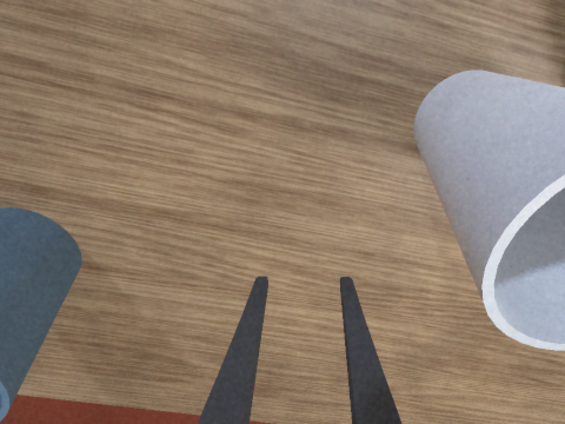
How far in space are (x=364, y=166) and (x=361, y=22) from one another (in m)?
0.07

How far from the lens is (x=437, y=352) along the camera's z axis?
271 millimetres

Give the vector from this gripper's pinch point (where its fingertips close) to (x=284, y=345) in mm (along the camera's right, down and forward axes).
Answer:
(-6, 78, 145)

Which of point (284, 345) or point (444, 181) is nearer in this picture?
point (444, 181)

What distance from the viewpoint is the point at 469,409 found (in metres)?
0.31

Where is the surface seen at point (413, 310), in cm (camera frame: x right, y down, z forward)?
(9.4, 7.0, 24.6)

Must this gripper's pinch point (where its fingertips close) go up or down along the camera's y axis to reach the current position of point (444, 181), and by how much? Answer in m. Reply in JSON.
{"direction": "up", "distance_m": 0.035}

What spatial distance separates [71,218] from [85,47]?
0.10 metres

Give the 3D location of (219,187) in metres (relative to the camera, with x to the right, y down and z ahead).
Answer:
(-0.034, -0.013, 0.200)

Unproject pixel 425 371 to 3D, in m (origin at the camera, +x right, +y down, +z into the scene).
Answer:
(0.118, 0.131, 0.284)

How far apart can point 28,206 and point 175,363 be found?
0.514ft

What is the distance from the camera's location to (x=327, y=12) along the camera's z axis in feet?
0.49

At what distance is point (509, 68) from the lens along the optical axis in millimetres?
158

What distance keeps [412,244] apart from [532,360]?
0.17m

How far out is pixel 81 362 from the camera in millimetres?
291

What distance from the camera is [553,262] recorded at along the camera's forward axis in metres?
0.12

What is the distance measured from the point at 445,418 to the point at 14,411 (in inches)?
101.19

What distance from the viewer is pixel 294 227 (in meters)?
0.21

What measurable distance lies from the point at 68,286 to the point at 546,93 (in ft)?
0.81

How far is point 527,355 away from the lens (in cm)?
26.9

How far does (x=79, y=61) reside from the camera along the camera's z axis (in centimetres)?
16.8
